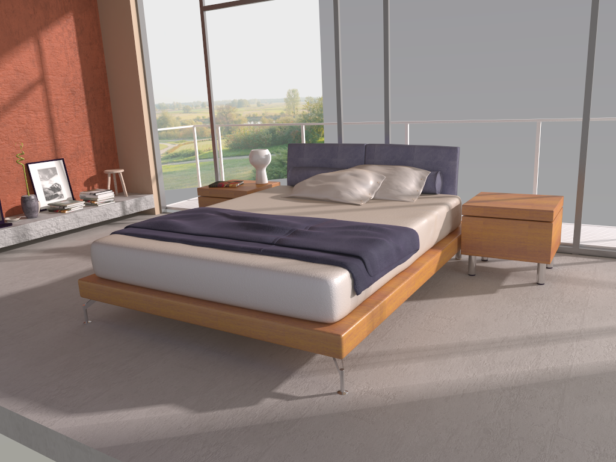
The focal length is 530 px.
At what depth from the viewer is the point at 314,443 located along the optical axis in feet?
7.31

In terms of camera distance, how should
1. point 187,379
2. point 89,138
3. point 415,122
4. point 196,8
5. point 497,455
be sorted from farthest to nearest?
point 196,8
point 89,138
point 415,122
point 187,379
point 497,455

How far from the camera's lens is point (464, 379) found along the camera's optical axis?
2.66 m

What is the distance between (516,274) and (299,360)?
6.77 feet

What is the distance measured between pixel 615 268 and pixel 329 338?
2780mm

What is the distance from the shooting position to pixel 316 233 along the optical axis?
10.5 ft

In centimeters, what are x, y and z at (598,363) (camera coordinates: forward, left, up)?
(275, -149, -68)

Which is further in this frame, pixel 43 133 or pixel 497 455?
pixel 43 133

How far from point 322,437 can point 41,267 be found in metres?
3.66

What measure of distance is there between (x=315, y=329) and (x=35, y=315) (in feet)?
7.47

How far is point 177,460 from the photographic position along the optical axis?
7.09 feet

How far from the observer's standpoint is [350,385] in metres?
2.65

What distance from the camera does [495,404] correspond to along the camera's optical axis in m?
2.44

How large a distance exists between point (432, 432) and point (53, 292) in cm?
321

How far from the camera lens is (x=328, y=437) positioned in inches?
89.1

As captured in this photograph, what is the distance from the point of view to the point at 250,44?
2328cm

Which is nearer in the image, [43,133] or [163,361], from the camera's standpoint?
[163,361]

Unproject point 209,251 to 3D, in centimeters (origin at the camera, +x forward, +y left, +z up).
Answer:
(307, 57, -12)

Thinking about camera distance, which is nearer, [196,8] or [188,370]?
[188,370]

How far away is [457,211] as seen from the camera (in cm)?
420

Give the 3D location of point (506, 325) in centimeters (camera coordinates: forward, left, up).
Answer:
(323, -120, -57)

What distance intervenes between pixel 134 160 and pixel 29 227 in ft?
5.81

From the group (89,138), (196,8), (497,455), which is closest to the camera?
(497,455)
